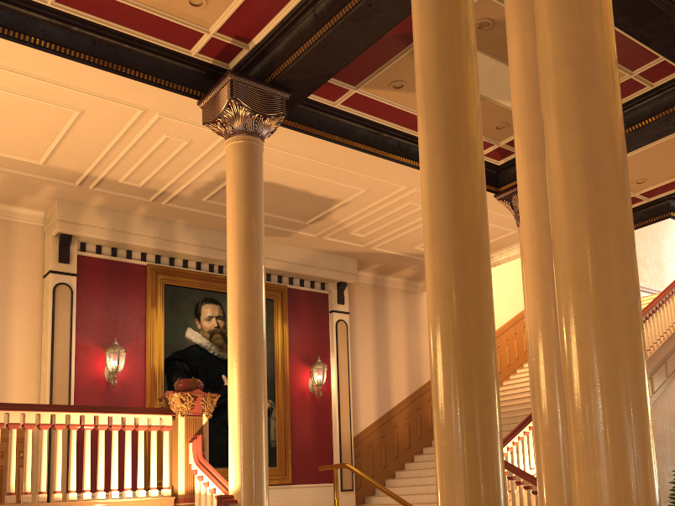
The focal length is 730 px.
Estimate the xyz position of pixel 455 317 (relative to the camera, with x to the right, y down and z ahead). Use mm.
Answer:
(597, 324, 3661)

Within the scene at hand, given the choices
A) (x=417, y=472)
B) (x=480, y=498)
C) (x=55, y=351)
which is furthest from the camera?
(x=417, y=472)

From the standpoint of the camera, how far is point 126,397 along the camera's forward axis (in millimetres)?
10728

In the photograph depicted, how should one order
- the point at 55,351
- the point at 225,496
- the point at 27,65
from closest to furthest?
the point at 225,496 → the point at 27,65 → the point at 55,351

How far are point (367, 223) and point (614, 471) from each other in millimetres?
9315

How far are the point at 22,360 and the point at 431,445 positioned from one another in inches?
309

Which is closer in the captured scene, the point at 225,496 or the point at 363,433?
the point at 225,496

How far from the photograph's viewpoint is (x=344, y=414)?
12.8 metres

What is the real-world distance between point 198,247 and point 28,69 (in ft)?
14.6

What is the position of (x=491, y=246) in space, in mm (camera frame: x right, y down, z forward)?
(2769, -113, 13269)

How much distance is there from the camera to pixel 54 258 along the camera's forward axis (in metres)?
10.7

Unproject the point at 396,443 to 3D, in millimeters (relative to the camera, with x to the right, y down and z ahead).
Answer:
(1184, 3663, 13728)

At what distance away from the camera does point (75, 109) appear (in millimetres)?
8437

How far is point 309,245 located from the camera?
1286cm

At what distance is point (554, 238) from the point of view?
3.25m

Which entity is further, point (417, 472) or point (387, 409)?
point (387, 409)

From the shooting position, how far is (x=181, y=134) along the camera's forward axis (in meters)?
9.06

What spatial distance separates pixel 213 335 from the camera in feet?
38.9

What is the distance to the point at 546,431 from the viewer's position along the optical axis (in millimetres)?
4008

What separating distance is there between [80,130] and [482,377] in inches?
267

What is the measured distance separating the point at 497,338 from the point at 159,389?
8245mm

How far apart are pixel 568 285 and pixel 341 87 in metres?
5.30

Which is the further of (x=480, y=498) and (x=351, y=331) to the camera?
(x=351, y=331)
